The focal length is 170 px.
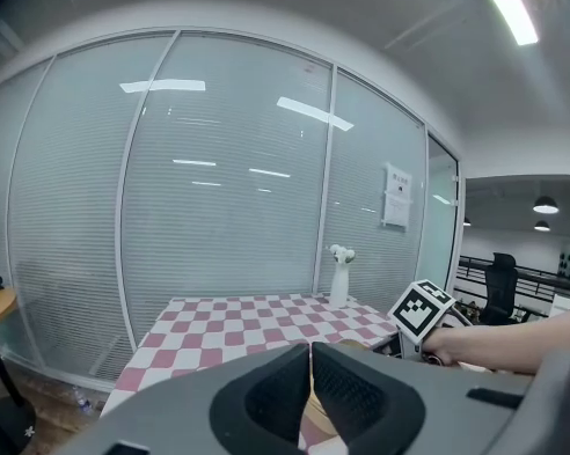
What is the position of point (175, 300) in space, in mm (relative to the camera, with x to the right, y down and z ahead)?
(-533, 332, 731)

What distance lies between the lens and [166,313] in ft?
1.977

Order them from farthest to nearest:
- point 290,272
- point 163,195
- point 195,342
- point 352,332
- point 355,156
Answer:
point 355,156 → point 290,272 → point 163,195 → point 352,332 → point 195,342

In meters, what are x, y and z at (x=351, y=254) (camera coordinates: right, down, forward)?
(0.317, 0.124, 0.786)

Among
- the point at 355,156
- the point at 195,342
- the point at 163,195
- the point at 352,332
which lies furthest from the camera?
the point at 355,156

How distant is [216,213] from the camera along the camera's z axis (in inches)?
34.11

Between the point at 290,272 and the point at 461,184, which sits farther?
the point at 461,184

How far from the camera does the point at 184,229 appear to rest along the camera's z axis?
0.821m

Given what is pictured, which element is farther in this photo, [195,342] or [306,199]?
[306,199]

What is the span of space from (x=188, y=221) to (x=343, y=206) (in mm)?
888

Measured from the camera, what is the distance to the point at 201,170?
2.763ft

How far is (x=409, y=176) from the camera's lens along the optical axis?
1263mm

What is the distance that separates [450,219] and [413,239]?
92.6 cm

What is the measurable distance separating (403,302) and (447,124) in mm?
2652

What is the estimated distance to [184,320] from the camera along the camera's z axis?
577 mm

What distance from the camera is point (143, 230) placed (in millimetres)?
757

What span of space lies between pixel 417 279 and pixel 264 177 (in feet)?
5.209

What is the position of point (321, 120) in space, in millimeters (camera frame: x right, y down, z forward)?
(215, -681, 1026)

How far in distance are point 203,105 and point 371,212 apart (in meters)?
1.219

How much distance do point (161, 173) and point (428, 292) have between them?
1073 millimetres

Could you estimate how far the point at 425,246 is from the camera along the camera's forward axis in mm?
1408

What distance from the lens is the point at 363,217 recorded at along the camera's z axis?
1.124m

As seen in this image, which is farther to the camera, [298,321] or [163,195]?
[163,195]
